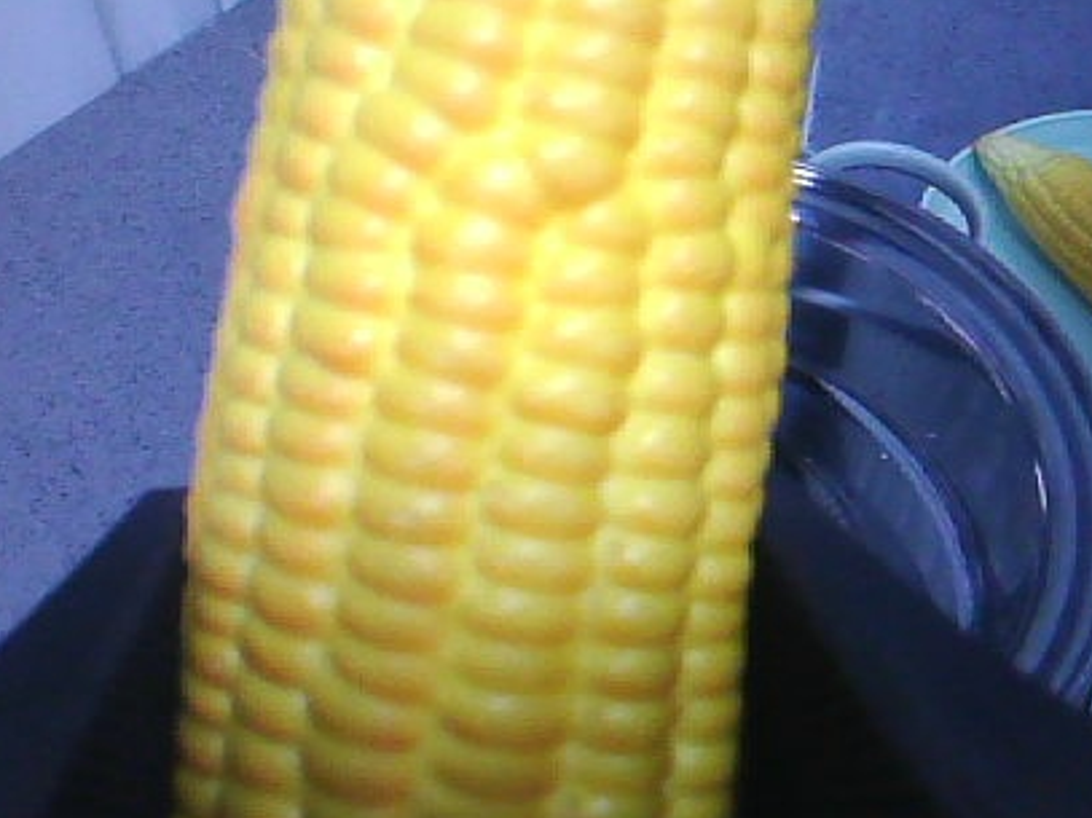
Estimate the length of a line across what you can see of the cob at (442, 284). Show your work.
Actual size ≈ 4.3 cm
Edges: (229, 267), (791, 313)
Apparent size = sqrt((791 - 229)^2 + (313 - 267)^2) = 564 px
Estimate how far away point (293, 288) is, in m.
0.10
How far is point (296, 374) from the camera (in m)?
0.10
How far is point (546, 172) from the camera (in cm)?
9.0
